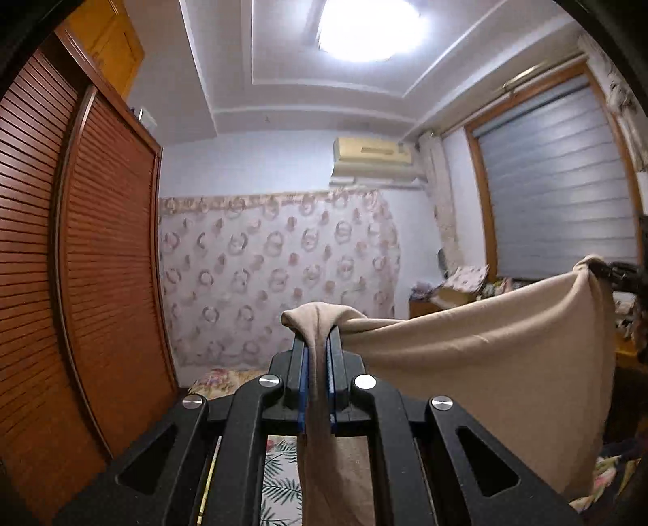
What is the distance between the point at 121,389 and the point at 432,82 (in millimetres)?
2495

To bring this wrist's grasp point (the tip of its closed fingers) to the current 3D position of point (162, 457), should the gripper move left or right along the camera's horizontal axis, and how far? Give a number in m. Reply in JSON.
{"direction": "left", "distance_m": 0.042}

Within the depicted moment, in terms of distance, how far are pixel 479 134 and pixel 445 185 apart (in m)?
0.60

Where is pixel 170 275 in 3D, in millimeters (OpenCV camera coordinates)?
(-1231, 32, 1827)

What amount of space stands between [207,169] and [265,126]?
0.63 metres

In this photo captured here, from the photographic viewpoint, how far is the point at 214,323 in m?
1.92

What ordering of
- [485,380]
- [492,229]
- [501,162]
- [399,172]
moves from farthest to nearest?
[399,172]
[492,229]
[501,162]
[485,380]

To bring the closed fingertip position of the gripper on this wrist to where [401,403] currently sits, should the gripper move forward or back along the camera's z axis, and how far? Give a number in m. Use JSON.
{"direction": "back", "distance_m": 0.067}

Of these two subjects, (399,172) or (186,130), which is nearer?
(186,130)

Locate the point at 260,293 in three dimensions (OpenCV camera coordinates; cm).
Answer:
(-47.4, 18.1, 200.8)

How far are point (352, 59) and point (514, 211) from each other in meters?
1.59

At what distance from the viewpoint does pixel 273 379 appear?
76mm

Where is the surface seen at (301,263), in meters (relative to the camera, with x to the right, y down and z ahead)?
(-0.143, -0.072, 2.082)

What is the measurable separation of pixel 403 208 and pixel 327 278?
1.00m

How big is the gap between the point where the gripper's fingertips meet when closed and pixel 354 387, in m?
0.06

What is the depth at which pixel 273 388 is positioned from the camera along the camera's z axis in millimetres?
72

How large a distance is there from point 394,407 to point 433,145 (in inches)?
98.46

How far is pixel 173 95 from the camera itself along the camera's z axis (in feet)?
4.02

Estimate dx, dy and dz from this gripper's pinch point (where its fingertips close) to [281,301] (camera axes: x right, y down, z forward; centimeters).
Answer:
(-30.2, 20.8, 192.1)

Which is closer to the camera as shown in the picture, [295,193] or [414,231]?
[295,193]

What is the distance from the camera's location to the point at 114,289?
0.64 m

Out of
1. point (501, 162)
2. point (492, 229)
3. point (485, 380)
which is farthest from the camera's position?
point (492, 229)

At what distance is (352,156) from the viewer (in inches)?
77.57

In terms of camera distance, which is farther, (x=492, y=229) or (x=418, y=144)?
(x=418, y=144)

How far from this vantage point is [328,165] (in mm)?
2099

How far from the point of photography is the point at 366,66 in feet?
4.17

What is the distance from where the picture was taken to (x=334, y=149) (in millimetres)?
2075
